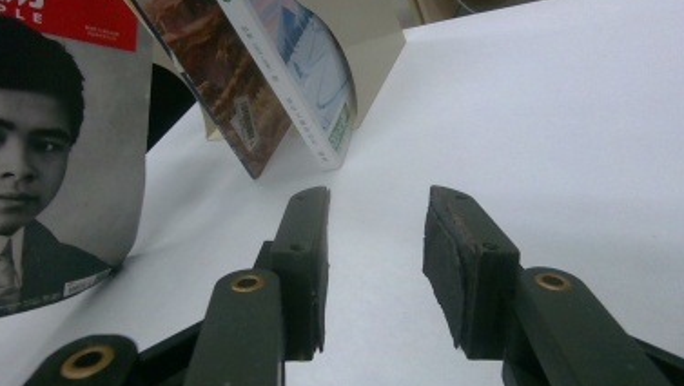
Q: distance camera point column 519, row 120
Round it.
A: ~0.26 metres.
Q: How far apart are point column 585, row 229 and point column 37, row 187 in real space, point to point? Round it.
A: ~0.35 metres.
Q: If I'm looking through this camera, how far away is point column 679, row 95? Round it.
A: ~0.22 metres.
